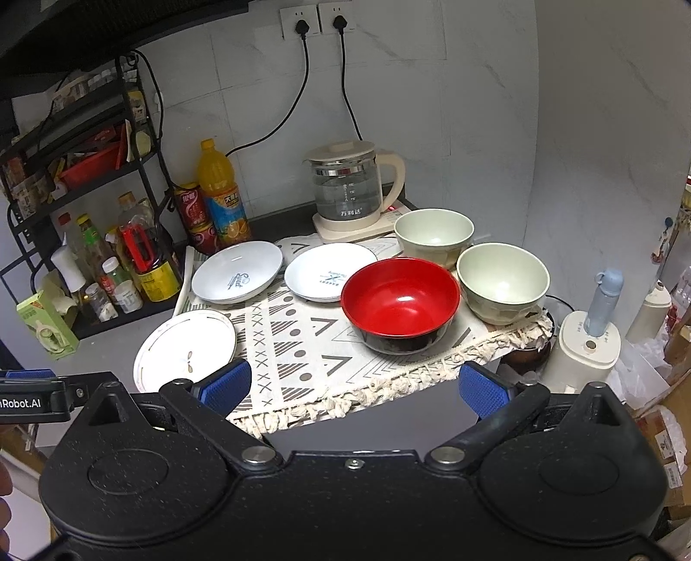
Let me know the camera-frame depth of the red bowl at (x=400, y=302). 50.9 cm.
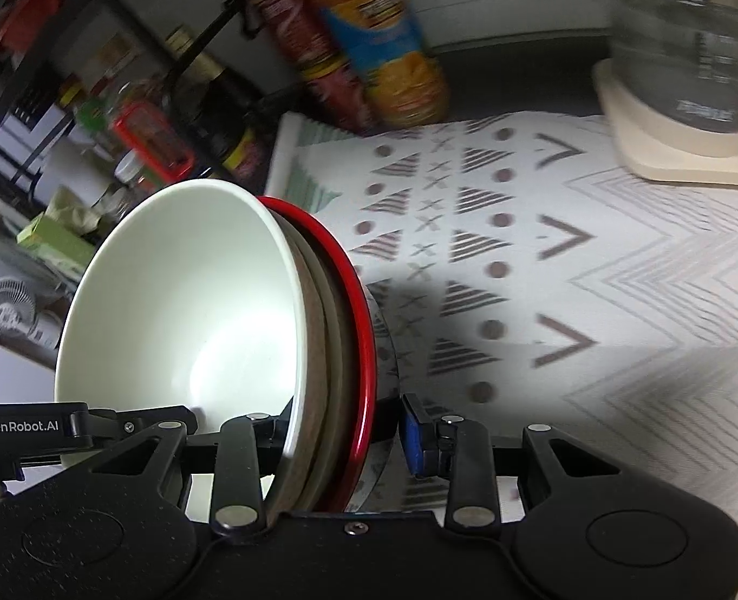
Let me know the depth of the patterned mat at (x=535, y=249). 27.6 cm.
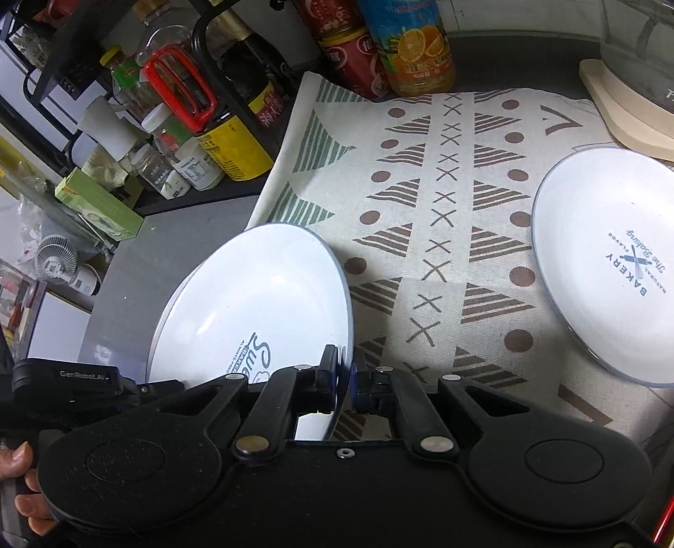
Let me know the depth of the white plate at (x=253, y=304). 21.2 cm.
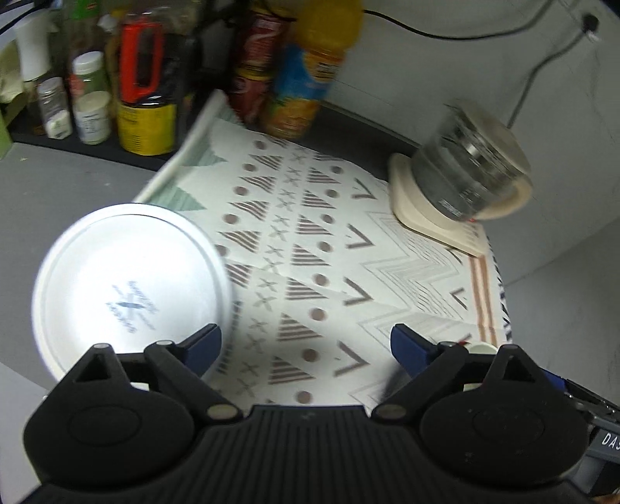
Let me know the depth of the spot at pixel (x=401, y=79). 38.9 cm.
